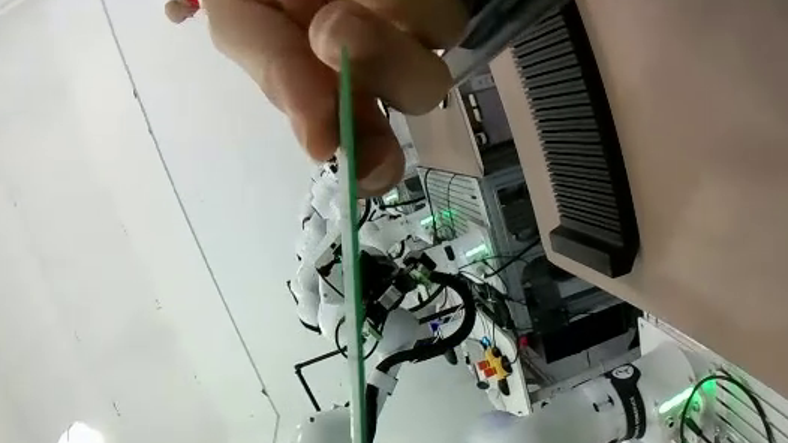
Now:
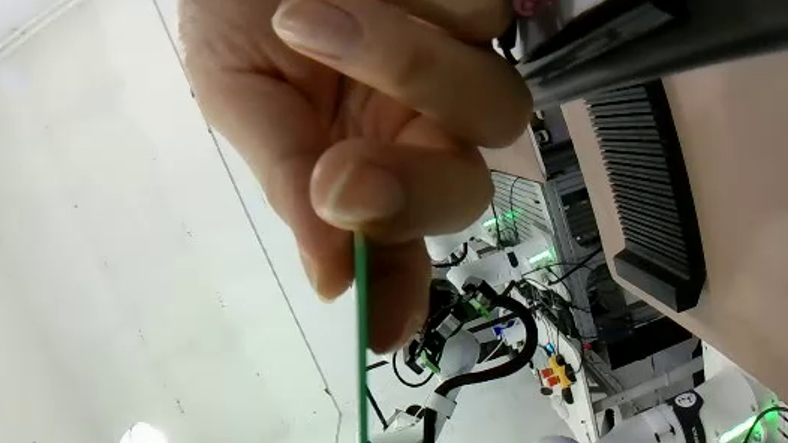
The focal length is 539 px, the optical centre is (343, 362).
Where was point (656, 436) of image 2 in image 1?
[595, 405]
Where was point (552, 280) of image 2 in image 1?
[488, 273]
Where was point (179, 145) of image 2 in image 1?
[119, 144]
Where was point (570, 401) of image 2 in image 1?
[506, 393]
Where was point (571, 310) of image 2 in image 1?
[507, 303]
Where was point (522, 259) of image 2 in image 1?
[458, 253]
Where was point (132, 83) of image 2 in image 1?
[76, 80]
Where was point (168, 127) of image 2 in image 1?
[109, 126]
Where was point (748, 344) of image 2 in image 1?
[682, 305]
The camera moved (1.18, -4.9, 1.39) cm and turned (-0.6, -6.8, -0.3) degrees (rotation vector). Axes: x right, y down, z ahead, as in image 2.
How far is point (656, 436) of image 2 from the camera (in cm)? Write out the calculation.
Match in image 1: (595, 405)
Lens distortion: too large to triangulate
Depth by eye ~ 72.1 cm
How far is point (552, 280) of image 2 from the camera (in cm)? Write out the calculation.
Match in image 1: (488, 273)
Lens distortion: too large to triangulate
Depth by eye ~ 172.3 cm
